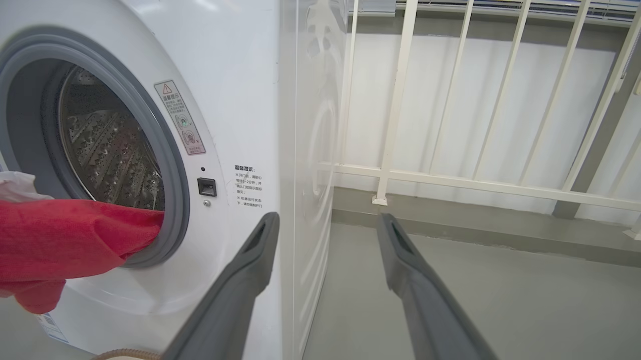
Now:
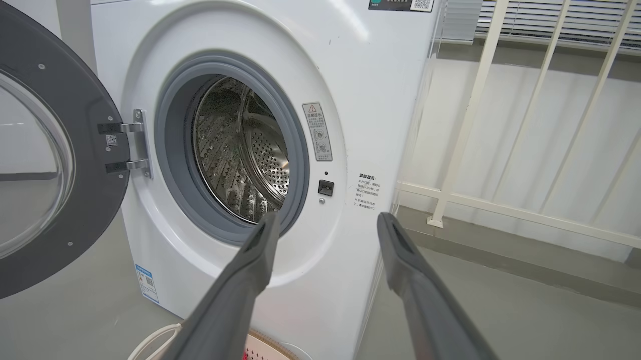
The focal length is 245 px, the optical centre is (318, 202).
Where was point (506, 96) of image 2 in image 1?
[432, 67]
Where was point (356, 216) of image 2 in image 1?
[243, 217]
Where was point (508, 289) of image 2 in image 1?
[451, 256]
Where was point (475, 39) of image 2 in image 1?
[397, 10]
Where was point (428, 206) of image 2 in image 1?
[373, 185]
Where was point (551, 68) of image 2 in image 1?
[469, 36]
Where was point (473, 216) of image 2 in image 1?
[415, 189]
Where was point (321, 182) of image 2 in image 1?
[200, 180]
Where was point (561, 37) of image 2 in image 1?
[476, 3]
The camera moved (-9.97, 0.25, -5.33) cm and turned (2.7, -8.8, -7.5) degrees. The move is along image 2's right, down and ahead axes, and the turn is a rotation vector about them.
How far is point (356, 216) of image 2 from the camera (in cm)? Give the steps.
In image 1: (243, 217)
Lens distortion: small
Corrected for the turn = (243, 217) rotated by (-2.7, 8.8, 7.5) degrees = (280, 221)
Disparity in x = 280 − 356 = -76 px
Pixels from centre = 280 − 318 = -38 px
Depth = (focal length × move right − pixels from centre × move ahead) / disparity = (245 × (-9.97) − (-38) × (-5.33)) / (-76) = (-2442.65 − 202.54) / (-76) = -2645.19 / (-76) = 34.8 cm
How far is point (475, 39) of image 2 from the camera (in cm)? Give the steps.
In image 1: (397, 10)
Lens distortion: too large to triangulate
Depth ≈ 104.1 cm
